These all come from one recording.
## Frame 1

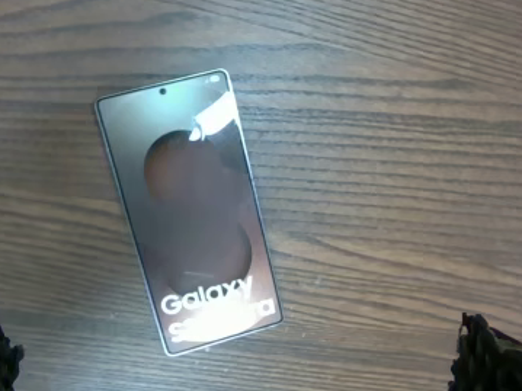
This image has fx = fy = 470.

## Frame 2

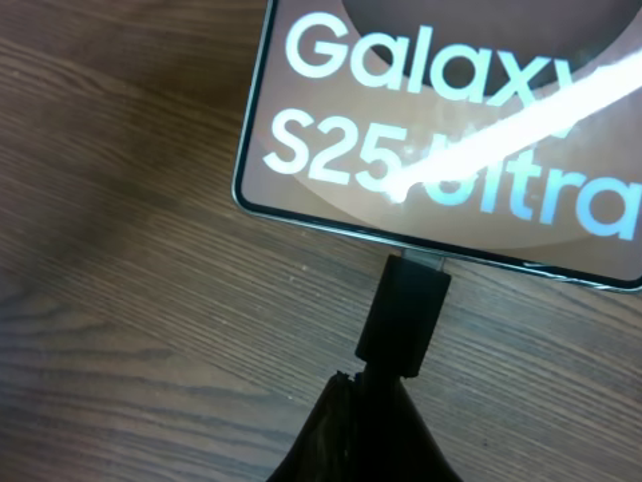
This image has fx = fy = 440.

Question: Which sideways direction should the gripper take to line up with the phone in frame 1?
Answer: left

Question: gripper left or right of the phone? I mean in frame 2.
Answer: left

